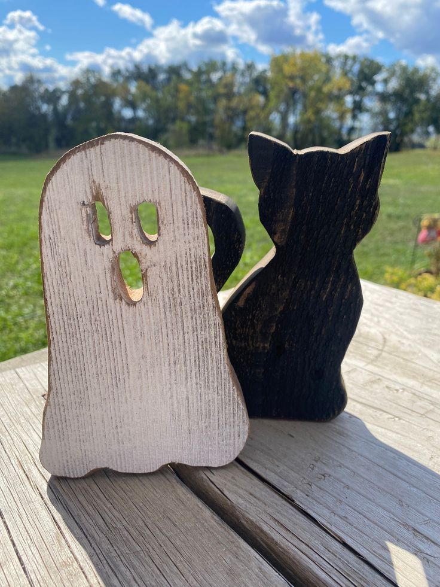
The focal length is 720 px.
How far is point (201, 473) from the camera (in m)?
0.41
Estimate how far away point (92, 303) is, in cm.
38.2
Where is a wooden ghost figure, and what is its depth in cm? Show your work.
Pixel: (125, 334)
Opposite edges: (111, 135), (149, 470)
Size in pixels = √((149 − 111)² + (470 − 135)²) = 337 px
True size ≈ 18.0 cm
Depth = focal length × true size / size in pixels = 720 × 18.0 / 337 = 38.5 cm
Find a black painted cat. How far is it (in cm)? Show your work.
Pixel: (304, 276)
Opposite edges: (278, 417), (326, 149)
Size in pixels = √((326 − 278)² + (417 − 149)²) = 272 px
True size ≈ 16.1 cm
Depth = focal length × true size / size in pixels = 720 × 16.1 / 272 = 42.6 cm
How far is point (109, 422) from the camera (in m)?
0.40
